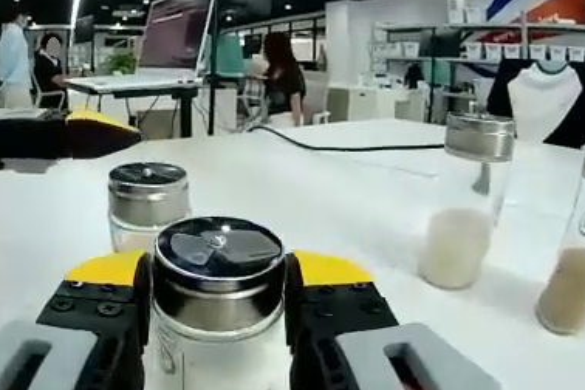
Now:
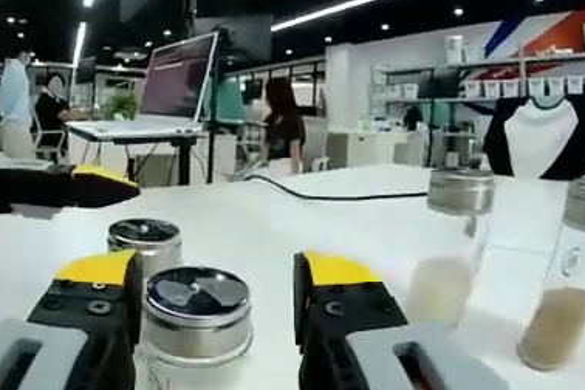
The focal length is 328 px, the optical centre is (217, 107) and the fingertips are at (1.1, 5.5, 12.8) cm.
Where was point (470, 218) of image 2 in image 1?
[483, 173]
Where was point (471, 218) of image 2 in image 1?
[483, 174]
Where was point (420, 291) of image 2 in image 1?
[436, 244]
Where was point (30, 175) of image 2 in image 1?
[20, 125]
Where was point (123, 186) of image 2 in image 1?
[122, 132]
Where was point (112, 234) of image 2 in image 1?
[113, 179]
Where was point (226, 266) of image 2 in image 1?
[244, 215]
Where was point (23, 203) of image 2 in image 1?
[16, 157]
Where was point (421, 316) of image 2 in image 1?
[437, 272]
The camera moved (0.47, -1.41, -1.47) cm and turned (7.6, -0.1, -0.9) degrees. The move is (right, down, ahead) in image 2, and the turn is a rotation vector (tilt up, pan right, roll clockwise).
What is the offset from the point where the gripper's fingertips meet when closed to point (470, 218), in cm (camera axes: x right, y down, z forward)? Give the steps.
In image 1: (483, 173)
Lens distortion: too large to triangulate
Depth ≈ 15.7 cm
Right of the camera ≈ 16.5 cm
Down from the camera ≈ 7.2 cm
Offset = (right, down, depth) - fingertips = (16.5, 7.2, 15.7) - (1.1, 5.5, 12.8) = (15.4, 1.7, 2.9) cm
Between the fingers? no
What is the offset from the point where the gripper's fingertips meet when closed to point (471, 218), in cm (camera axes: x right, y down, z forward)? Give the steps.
In image 1: (483, 174)
Lens distortion: too large to triangulate
Depth ≈ 15.6 cm
Right of the camera ≈ 16.5 cm
Down from the camera ≈ 7.2 cm
Offset = (right, down, depth) - fingertips = (16.5, 7.2, 15.6) - (1.1, 5.5, 12.8) = (15.4, 1.7, 2.8) cm
Between the fingers? no
